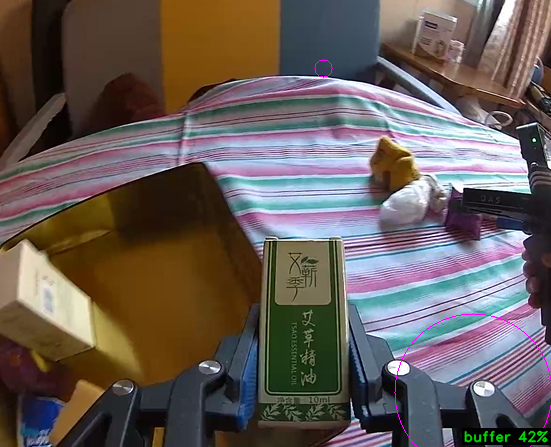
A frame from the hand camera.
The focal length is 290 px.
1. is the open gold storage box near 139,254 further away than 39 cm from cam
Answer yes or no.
no
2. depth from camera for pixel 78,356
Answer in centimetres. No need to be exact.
20 cm
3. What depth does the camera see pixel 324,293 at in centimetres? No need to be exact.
10 cm
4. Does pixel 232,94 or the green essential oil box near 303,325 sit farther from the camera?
pixel 232,94
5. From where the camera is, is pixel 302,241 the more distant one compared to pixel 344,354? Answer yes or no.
yes
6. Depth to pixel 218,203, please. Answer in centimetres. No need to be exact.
28 cm
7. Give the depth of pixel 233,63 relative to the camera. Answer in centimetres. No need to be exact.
83 cm
